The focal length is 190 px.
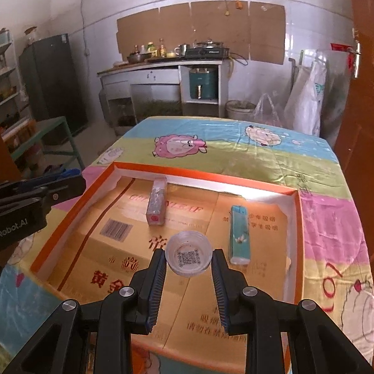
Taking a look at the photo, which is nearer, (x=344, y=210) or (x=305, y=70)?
(x=344, y=210)

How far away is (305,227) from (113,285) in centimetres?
25.5

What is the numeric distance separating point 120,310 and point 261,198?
24.2 cm

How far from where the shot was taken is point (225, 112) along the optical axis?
5.364 ft

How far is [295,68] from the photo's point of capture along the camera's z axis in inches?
54.32

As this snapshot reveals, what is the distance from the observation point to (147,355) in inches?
5.09

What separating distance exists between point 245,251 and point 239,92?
1.885 meters

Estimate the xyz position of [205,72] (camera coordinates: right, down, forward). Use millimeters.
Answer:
(149, -954, 1423)

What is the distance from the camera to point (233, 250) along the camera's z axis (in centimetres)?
19.5

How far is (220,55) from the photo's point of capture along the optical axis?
46.70 inches

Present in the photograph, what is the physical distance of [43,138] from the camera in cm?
203.2

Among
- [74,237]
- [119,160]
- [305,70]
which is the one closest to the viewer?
[74,237]

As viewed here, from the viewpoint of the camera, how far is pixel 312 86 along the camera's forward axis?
901 mm

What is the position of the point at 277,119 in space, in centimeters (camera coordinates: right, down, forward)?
(56.2, -43.7, 108.0)

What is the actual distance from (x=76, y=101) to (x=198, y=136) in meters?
2.592

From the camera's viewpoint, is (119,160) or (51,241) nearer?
(51,241)

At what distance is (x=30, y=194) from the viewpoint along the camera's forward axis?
99 millimetres
